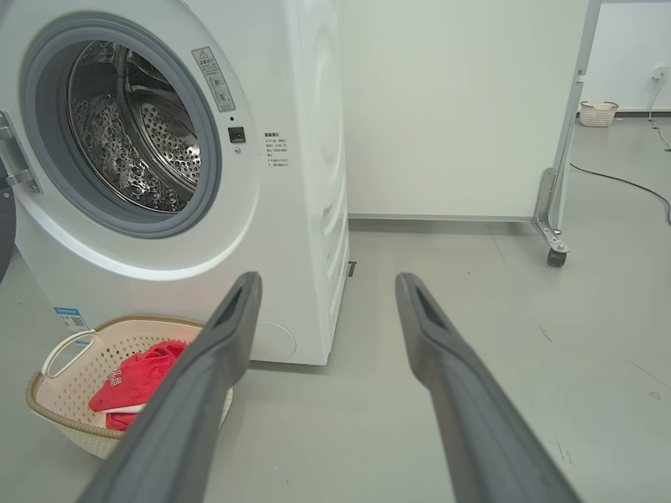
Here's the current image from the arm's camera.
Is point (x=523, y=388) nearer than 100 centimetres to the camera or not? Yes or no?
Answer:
yes
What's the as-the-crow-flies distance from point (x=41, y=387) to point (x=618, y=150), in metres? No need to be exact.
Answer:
roughly 2.69 metres
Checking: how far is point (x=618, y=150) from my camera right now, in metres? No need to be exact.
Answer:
roughly 2.02 metres
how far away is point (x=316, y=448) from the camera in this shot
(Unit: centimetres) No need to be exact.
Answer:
roughly 55 centimetres
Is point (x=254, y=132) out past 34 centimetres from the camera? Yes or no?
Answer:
yes
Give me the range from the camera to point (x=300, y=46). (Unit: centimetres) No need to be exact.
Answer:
roughly 45 centimetres
